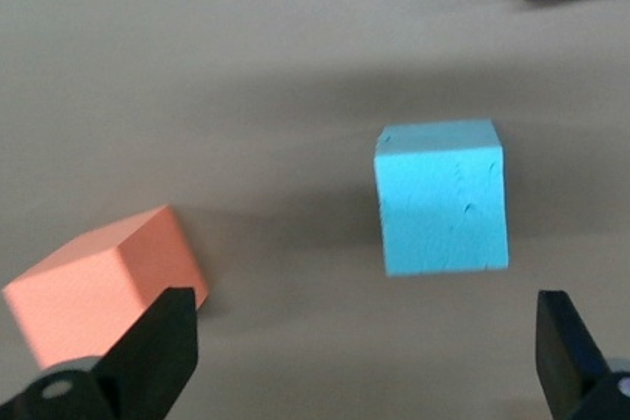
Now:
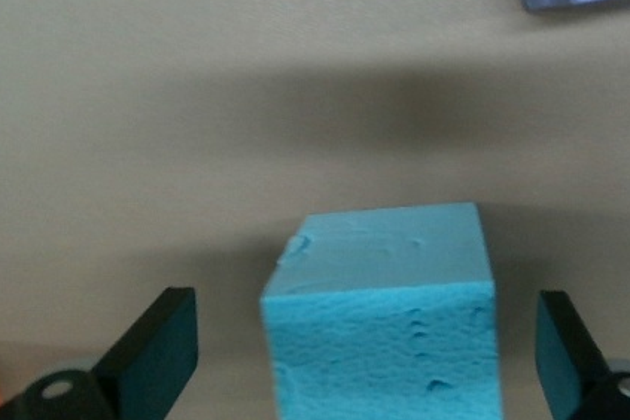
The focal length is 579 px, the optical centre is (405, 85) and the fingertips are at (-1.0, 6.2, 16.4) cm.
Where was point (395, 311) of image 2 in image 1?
[447, 164]
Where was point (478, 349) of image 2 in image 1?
[494, 185]
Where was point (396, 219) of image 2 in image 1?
[441, 127]
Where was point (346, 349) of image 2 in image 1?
[419, 185]
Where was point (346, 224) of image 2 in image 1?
[411, 129]
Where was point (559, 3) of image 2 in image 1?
out of view
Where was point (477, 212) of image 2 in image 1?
[492, 123]
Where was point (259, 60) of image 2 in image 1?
[357, 28]
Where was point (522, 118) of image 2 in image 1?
[520, 70]
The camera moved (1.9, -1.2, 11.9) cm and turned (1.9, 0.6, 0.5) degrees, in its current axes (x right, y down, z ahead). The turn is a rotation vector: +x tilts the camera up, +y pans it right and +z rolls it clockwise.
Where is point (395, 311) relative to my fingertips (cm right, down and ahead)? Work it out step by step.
In image 1: (447, 164)
Lens distortion: small
Corrected for the turn = (447, 164) rotated by (-1.9, -0.6, -0.5) degrees = (442, 183)
Disparity in y = 183 - 311 = -128 px
Pixels from centre = 183 - 85 = 98 px
Depth = (focal length * move down - pixels from centre * move ahead) / disparity = (579 * (-1.2) - 98 * 11.9) / (-128) = (-694.8 - 1166.2) / (-128) = -1861 / (-128) = 14.5 cm
Right of the camera = (x - centre x) * depth / focal length = (395 - 405) * 14.5 / 579 = -0.3 cm
Down from the camera = (y - centre y) * depth / focal length = (311 - 85) * 14.5 / 579 = 5.7 cm
Offset = (right, down, depth) - fingertips = (-0.3, 5.7, 14.5) - (-1.0, 6.2, 16.4) = (0.7, -0.5, -1.9) cm
If I closed now, would that point be between the fingertips? yes
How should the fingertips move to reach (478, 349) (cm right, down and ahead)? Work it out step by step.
In image 1: (494, 185)
Lens distortion: small
Corrected for the turn = (494, 185) rotated by (-1.9, -0.6, -0.5) degrees = (489, 204)
Disparity in y = 204 - 349 = -145 px
Pixels from centre = 204 - 85 = 119 px
Depth = (focal length * move down - pixels from centre * move ahead) / disparity = (579 * (-1.2) - 119 * 11.9) / (-145) = (-694.8 - 1416.1) / (-145) = -2110.9 / (-145) = 14.6 cm
Right of the camera = (x - centre x) * depth / focal length = (478 - 405) * 14.6 / 579 = 1.8 cm
Down from the camera = (y - centre y) * depth / focal length = (349 - 85) * 14.6 / 579 = 6.7 cm
Offset = (right, down, depth) - fingertips = (1.8, 6.7, 14.6) - (-1.0, 6.2, 16.4) = (2.8, 0.5, -1.8) cm
If I closed now, would that point be between the fingertips? maybe
